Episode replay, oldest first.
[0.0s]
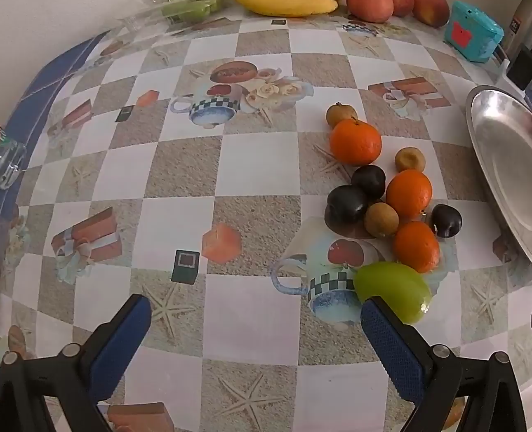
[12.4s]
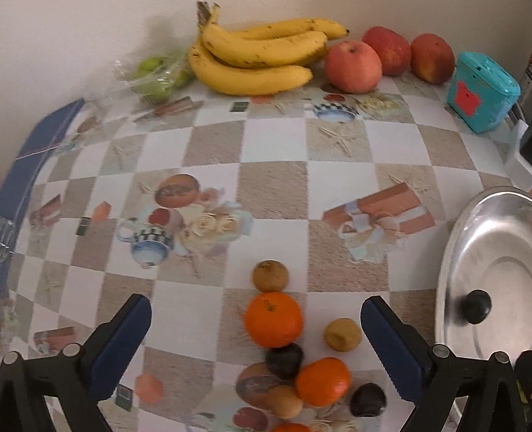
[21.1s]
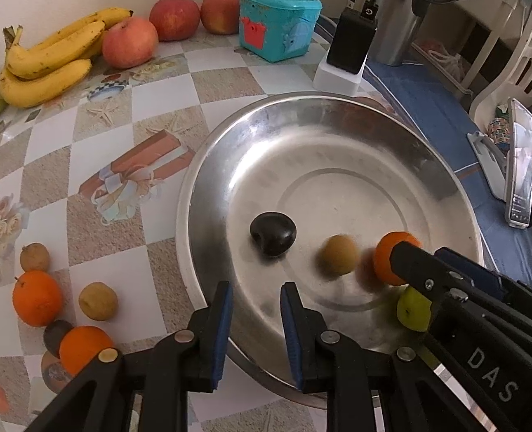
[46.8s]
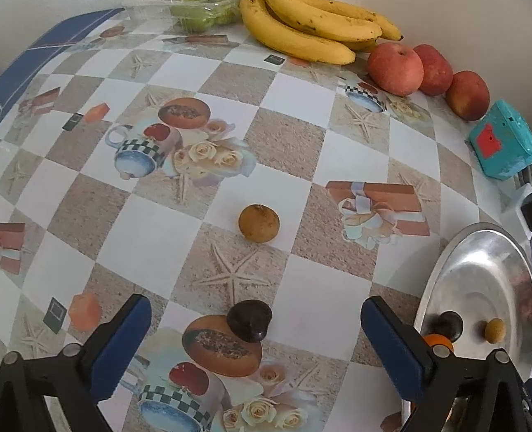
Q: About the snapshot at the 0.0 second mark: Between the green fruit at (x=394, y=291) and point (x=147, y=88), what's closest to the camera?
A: the green fruit at (x=394, y=291)
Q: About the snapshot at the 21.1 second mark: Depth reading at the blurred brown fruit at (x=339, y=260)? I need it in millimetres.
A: approximately 156 millimetres
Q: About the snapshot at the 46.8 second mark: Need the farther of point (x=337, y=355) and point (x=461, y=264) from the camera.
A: point (x=461, y=264)
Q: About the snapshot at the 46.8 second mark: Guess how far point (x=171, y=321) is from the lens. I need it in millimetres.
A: approximately 150 millimetres
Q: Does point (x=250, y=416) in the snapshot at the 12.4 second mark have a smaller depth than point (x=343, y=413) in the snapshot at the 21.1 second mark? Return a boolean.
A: false
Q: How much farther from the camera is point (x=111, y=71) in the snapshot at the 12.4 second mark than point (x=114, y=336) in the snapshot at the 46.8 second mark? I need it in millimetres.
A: 279 millimetres
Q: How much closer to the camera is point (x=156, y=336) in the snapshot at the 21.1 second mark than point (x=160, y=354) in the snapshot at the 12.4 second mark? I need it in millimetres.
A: 43 millimetres
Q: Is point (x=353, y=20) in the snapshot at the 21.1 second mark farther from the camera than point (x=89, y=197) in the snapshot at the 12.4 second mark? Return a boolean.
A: false
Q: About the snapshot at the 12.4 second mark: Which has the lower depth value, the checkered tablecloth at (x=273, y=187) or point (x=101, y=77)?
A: the checkered tablecloth at (x=273, y=187)
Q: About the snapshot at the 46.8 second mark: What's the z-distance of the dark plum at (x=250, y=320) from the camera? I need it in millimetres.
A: approximately 141 millimetres
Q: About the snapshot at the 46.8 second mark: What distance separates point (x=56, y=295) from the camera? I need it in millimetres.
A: approximately 141 millimetres
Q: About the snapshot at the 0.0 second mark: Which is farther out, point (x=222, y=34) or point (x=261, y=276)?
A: point (x=222, y=34)
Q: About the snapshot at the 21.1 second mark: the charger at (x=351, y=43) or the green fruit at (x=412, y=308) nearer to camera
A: the green fruit
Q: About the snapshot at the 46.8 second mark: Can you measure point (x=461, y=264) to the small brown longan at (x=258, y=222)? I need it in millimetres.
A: approximately 196 millimetres
